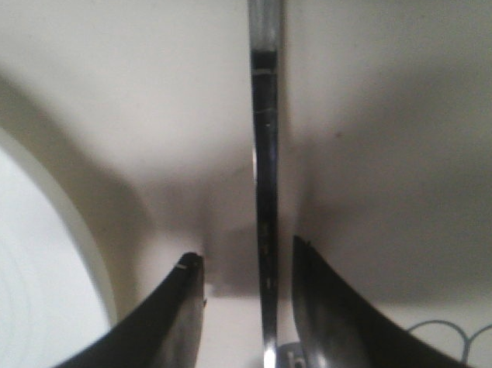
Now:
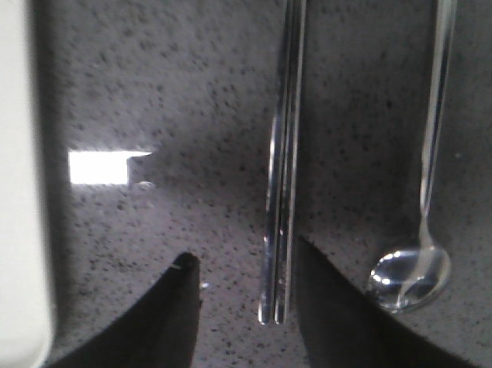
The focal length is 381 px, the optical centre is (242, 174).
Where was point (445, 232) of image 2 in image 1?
out of view
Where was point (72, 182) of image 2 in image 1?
out of view
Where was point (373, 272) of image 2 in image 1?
out of view
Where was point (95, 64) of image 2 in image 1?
out of view
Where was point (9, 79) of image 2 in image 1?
out of view
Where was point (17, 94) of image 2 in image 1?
out of view
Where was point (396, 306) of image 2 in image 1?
out of view
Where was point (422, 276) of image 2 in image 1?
out of view
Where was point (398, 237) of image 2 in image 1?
out of view
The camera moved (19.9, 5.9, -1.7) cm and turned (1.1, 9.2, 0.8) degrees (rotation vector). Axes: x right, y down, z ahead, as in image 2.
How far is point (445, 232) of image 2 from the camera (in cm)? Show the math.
In image 1: out of view, so can't triangulate
Depth: about 17.8 cm
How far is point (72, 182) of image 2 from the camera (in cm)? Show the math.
In image 1: out of view, so can't triangulate
Depth: about 16.3 cm
